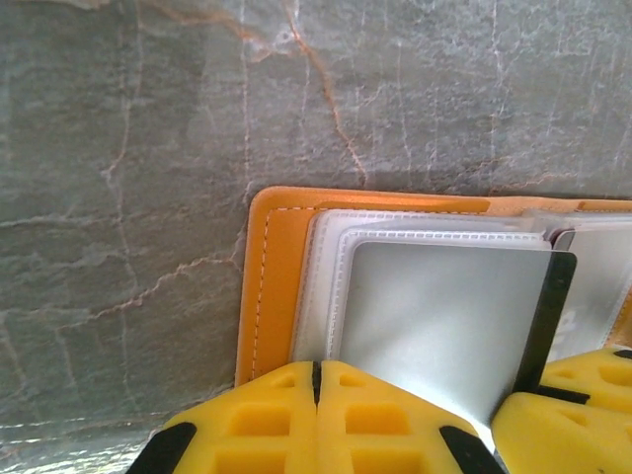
<question>Give a pixel on the open holder, and its distance along the optical axis in millimeters.</question>
<answer>[268, 285], 82mm</answer>
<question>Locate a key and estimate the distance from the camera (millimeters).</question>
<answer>I can't spot any key.</answer>
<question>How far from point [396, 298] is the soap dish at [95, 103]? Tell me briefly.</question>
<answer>I can't spot any soap dish.</answer>
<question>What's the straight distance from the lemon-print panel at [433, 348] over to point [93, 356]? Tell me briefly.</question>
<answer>I don't see any lemon-print panel in this image.</answer>
